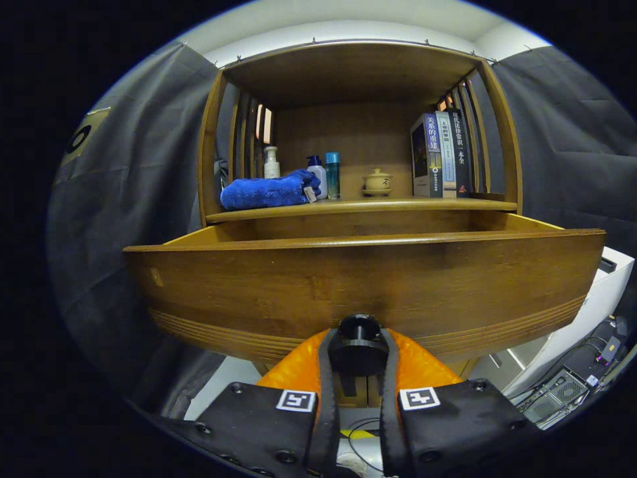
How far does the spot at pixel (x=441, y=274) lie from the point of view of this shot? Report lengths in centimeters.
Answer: 12.4 centimeters
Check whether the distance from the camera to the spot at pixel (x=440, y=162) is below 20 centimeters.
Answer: No
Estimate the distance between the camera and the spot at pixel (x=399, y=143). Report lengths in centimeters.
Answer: 59.8 centimeters
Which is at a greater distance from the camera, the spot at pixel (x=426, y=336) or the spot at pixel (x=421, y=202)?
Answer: The spot at pixel (x=421, y=202)
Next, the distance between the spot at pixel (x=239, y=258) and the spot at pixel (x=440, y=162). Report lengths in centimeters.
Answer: 48.8 centimeters
